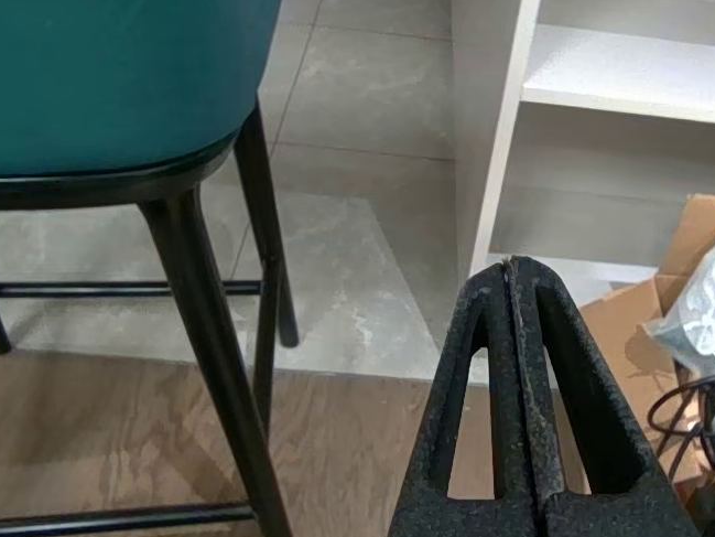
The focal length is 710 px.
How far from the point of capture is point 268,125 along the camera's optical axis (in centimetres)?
153.4

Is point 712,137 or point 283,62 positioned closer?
point 712,137

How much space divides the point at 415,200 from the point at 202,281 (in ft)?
2.782

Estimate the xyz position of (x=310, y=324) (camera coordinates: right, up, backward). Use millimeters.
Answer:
(-71, -88, -1111)

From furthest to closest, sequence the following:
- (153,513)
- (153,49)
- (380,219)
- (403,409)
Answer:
(380,219)
(403,409)
(153,513)
(153,49)

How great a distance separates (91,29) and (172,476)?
2.175 feet

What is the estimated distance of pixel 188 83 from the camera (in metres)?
0.416

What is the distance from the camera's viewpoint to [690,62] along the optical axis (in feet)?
2.666

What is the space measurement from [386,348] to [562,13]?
52.9 centimetres

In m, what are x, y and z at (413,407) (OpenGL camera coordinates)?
(0.080, -0.196, -0.991)

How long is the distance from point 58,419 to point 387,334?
1.517 ft

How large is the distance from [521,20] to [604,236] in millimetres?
524

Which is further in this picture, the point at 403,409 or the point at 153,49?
the point at 403,409

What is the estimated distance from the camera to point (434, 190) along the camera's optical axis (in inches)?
54.60

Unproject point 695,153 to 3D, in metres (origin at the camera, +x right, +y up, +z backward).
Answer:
(0.565, 0.193, -1.135)

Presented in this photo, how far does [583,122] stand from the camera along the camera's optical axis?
3.688ft

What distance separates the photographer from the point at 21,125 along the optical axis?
0.403 metres

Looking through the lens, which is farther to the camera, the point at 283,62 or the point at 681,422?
the point at 283,62

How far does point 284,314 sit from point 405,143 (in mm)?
587

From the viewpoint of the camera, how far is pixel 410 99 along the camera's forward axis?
64.60 inches

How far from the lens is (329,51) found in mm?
1801

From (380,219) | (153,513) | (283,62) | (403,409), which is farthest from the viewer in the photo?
(283,62)

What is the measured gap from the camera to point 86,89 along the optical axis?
39.6 centimetres
